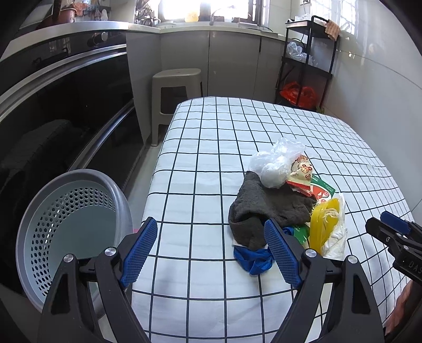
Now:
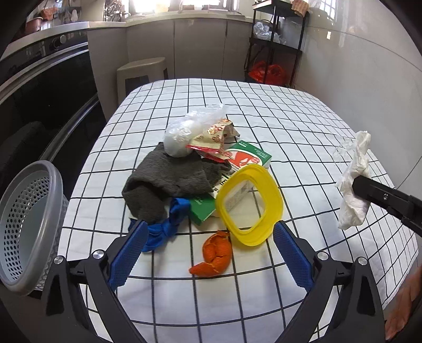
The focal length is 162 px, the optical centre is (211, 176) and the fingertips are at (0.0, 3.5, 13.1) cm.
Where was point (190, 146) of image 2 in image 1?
[287, 181]
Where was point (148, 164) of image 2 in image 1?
[255, 195]
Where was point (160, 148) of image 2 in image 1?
[252, 177]
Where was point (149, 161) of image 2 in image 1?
[254, 192]
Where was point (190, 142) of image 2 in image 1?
[288, 178]
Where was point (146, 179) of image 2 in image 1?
[262, 211]
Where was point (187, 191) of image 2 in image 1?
[293, 222]
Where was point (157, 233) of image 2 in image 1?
[267, 257]
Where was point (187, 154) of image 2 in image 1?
[280, 186]
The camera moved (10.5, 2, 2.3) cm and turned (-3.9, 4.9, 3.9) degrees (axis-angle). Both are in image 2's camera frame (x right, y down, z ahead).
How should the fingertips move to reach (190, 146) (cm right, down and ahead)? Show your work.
Same point in image 1: (287, 181)
Lens distortion: too large to triangulate
Estimated depth ≈ 17.1 cm
Right of the camera = (x − centre x) × depth ÷ focal length = (190 − 211) × 17.1 ÷ 162 = -2.2 cm
Down from the camera = (y − centre y) × depth ÷ focal length = (146 − 176) × 17.1 ÷ 162 = -3.2 cm
Offset = (right, down, depth) − fingertips = (-2.2, -3.2, 17.1) − (0.0, 3.5, 13.1) = (-2.2, -6.7, 4.0) cm
Between the fingers? no
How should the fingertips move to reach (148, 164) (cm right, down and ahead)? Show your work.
Same point in image 1: (255, 195)
Lens distortion: small
With the camera's turn undone = (255, 195) rotated by (3.9, -4.9, -3.9) degrees = (241, 181)
Disparity in x = 241 − 148 = 93 px
Pixels from centre = 241 − 211 = 30 px
Depth = (focal length × move right − pixels from centre × move ahead) ÷ disparity = (162 × 10.5 − 30 × 2.3) ÷ 93 = (1701 − 69) ÷ 93 = 1632 ÷ 93 = 17.5 cm
Right of the camera ≈ -7.1 cm
Down from the camera ≈ -1.4 cm
Offset = (right, down, depth) − fingertips = (-7.1, -1.4, 17.5) − (0.0, 3.5, 13.1) = (-7.1, -4.9, 4.4) cm
Between the fingers? no
